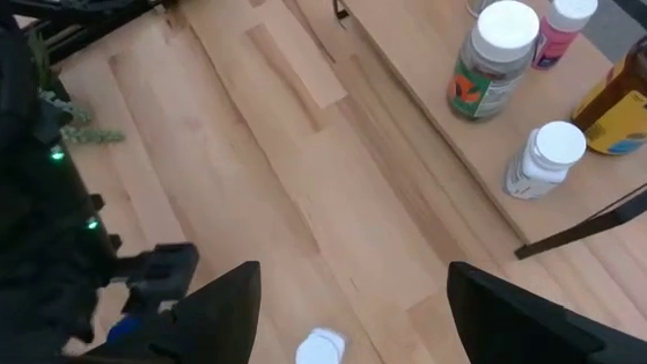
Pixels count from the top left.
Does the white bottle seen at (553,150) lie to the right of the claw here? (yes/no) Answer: Yes
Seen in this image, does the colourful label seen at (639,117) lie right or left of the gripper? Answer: Right
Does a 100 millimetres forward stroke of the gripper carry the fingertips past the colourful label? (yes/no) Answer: No
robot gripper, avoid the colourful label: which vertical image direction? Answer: Down
